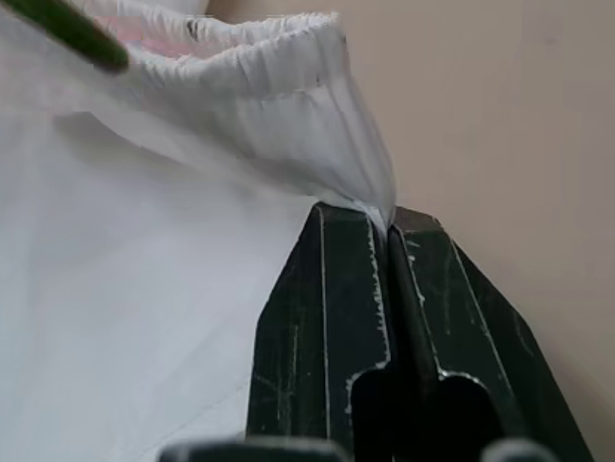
farther of the point at (55, 251) and the point at (236, 97):
the point at (55, 251)
the point at (401, 293) observed depth:
3 in
d(the point at (349, 101), the point at (401, 293)):
1 in
the point at (416, 265) observed depth:
3 in
